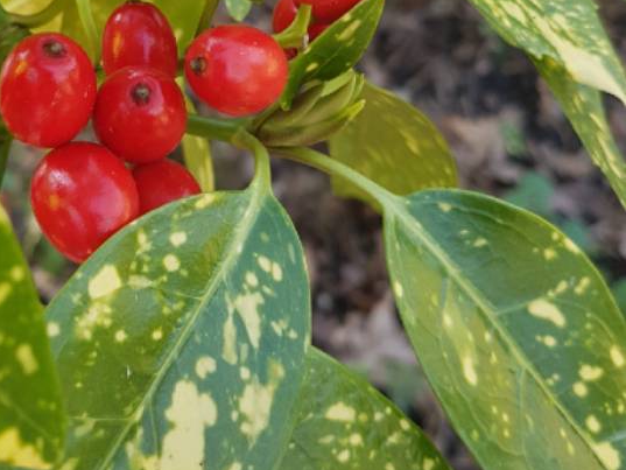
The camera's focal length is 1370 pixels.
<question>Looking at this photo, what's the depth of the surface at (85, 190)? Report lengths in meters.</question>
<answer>About 0.186 meters from the camera.</answer>
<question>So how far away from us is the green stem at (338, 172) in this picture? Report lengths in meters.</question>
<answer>Somewhere near 0.205 meters.</answer>
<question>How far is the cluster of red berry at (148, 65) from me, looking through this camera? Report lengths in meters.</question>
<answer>0.197 meters.</answer>
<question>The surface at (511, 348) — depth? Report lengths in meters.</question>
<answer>Estimated at 0.201 meters.</answer>
